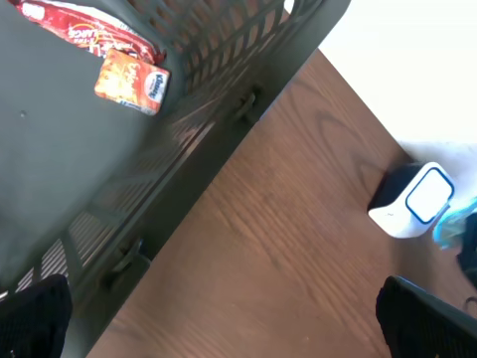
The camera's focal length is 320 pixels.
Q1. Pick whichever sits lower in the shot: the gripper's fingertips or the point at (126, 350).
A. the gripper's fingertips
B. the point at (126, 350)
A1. B

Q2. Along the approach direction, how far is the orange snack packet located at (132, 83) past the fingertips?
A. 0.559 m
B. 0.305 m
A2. B

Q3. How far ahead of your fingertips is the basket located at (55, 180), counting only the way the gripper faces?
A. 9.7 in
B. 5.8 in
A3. A

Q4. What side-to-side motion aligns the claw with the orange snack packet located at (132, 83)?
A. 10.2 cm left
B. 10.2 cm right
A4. A

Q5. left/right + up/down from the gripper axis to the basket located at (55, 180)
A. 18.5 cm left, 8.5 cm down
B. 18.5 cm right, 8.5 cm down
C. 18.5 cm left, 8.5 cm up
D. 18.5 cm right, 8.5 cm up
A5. A

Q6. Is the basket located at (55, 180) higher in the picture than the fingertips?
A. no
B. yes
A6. B

